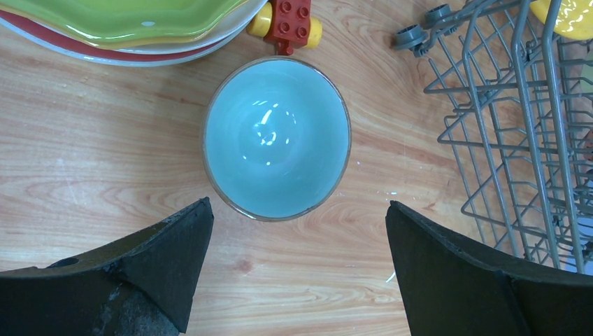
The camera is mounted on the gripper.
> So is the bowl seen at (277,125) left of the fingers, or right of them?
left
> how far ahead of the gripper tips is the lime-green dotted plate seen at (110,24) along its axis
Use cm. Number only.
7.6
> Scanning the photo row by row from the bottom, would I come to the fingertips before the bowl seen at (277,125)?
yes
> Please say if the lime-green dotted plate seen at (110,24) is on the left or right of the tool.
left
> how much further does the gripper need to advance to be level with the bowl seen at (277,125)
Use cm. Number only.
10.5
